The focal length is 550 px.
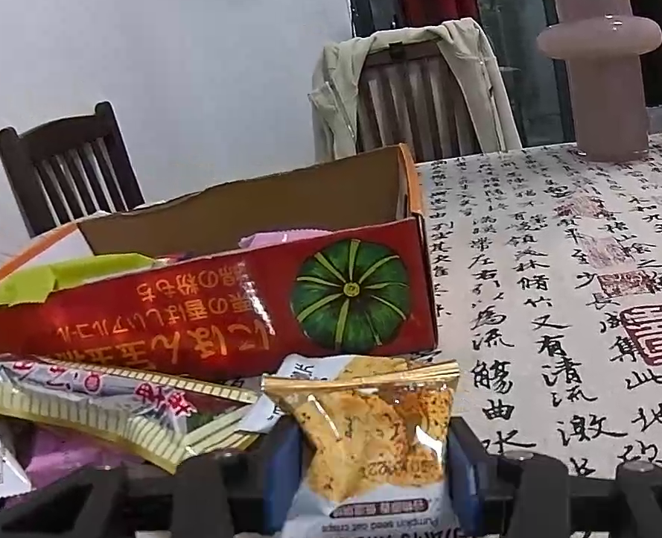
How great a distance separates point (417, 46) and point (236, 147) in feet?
2.773

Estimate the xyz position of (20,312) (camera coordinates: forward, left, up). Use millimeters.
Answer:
(278, 177, -22)

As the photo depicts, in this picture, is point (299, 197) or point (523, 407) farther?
point (299, 197)

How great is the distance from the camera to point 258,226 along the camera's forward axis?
0.483 metres

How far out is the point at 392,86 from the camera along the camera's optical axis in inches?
55.56

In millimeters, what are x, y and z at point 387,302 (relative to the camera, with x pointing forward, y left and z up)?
(260, -27, -16)

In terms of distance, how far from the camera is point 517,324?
27.1cm

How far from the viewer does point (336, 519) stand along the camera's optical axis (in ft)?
0.356

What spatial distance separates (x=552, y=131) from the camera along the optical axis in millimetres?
1993

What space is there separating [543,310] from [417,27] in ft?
4.117

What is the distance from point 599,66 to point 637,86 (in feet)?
0.166

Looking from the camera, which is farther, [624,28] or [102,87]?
[102,87]

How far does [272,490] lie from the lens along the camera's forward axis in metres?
0.092

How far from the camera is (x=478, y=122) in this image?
134.1 cm

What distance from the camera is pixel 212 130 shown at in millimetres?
1935

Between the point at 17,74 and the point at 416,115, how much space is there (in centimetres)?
98.6

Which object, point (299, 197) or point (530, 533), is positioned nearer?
point (530, 533)

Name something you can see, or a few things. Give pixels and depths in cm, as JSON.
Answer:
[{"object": "crisp packet", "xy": [371, 433], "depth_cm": 12.1}, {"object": "red box", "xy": [192, 299], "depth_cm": 26.8}]
